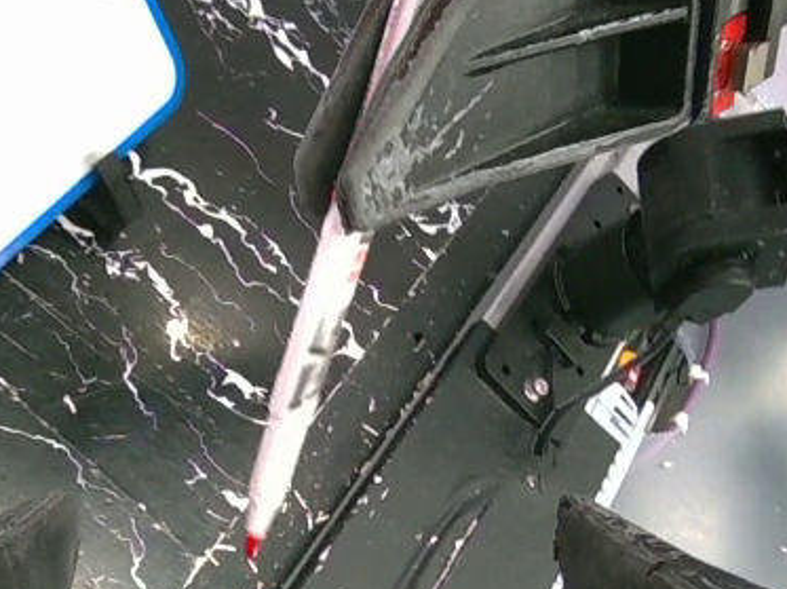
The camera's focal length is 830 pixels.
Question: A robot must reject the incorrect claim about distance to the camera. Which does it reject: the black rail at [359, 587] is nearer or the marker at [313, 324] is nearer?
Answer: the black rail is nearer

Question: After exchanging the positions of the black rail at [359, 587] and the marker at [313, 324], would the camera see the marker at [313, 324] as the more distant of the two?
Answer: yes

